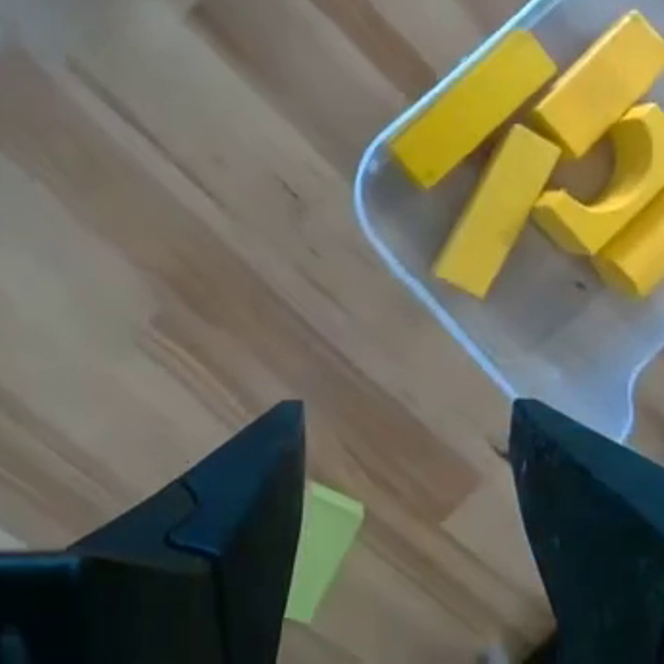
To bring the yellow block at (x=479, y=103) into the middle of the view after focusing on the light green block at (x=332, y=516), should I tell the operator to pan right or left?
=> Right.
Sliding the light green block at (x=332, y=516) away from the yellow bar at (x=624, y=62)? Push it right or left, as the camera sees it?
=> Left.
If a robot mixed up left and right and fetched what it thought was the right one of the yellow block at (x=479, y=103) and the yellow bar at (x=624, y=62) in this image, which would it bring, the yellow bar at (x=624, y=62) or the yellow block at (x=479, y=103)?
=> The yellow block.
